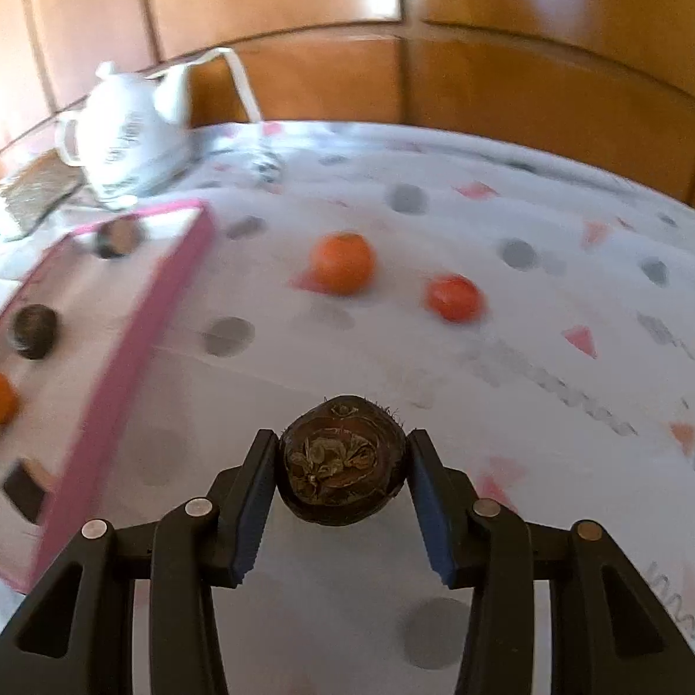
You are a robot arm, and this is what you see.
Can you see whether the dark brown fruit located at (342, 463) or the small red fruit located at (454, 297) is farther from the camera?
small red fruit
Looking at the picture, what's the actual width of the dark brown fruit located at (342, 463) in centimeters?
4.3
